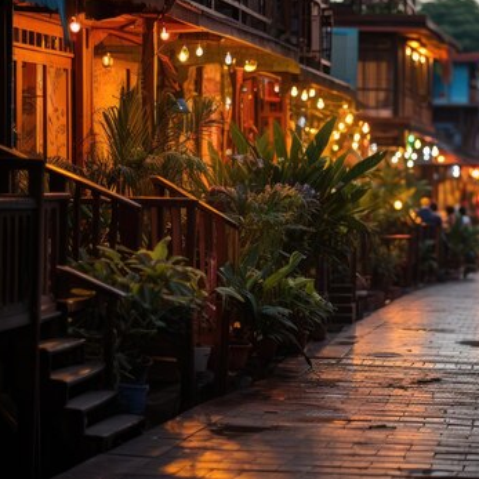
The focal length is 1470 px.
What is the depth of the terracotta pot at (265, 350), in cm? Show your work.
Endpoints: (265, 337), (265, 367)
Physical size: about 29.2 cm
Apparent size = 367 - 337 = 30 px
Depth = focal length * physical size / apparent size = 1470 * 29.2 / 30 = 1430.8 cm
